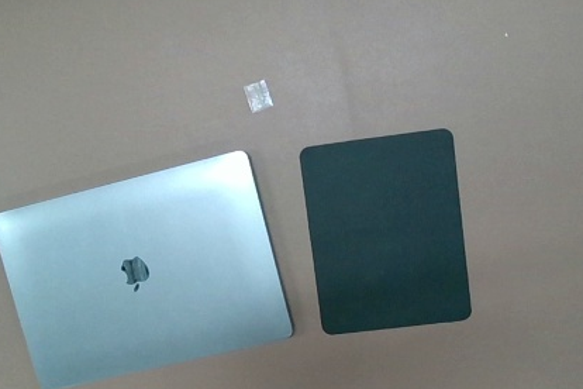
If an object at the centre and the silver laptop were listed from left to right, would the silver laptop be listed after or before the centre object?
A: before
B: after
A
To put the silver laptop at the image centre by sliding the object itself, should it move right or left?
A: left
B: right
B
